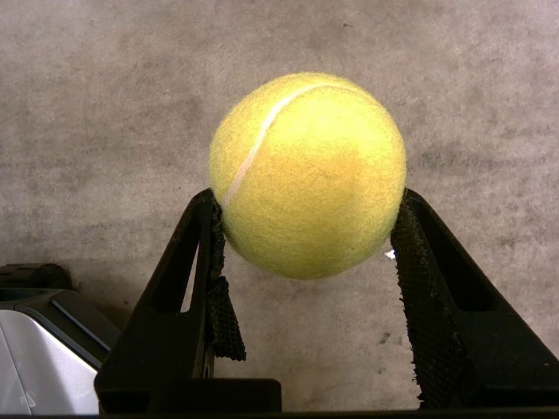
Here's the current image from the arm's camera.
From this vantage point, how far off is point [258, 46] in mm?
=> 549 millimeters
Judge whether point [537, 89] lies more than 250 millimeters away from the camera.
=> Yep
Is point [18, 95] less than 300 millimeters away from where the picture was taken?
=> Nope
Work out how far point [18, 95] is from point [258, 46]. (Unit: mm)
=> 358 millimeters
I'd like the distance from the camera to point [404, 383]. (Unit: mm)
=> 562 millimeters
Say the depth of point [364, 49]. (Unit: mm)
=> 552 millimeters
